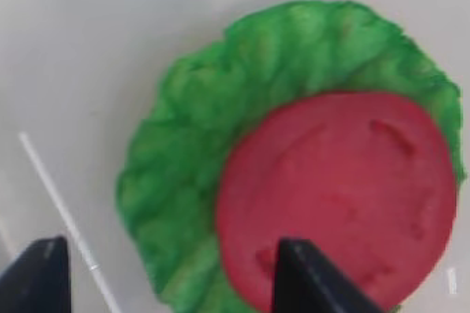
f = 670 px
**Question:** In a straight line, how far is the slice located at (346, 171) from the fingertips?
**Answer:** 4.2 inches, roughly.

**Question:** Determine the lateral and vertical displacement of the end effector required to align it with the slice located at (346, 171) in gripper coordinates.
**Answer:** The gripper should go 2.2 inches to the right and 1.0 inches down.

